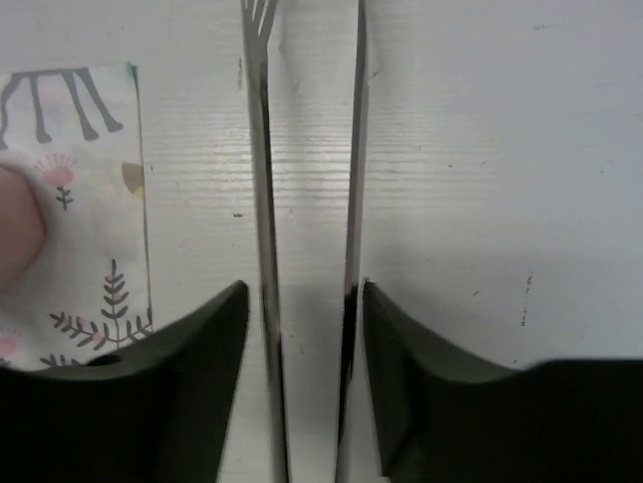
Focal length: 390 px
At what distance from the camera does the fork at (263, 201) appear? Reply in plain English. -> Approximately 195 millimeters.
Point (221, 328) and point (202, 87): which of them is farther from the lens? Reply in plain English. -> Point (202, 87) is further away.
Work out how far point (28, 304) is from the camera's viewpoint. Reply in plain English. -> 212 millimeters from the camera.
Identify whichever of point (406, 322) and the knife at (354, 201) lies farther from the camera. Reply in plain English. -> The knife at (354, 201) is the farther one.
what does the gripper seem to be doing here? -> picking up or placing cutlery
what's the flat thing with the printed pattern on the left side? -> a patterned napkin or cloth
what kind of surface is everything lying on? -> a worn white tabletop
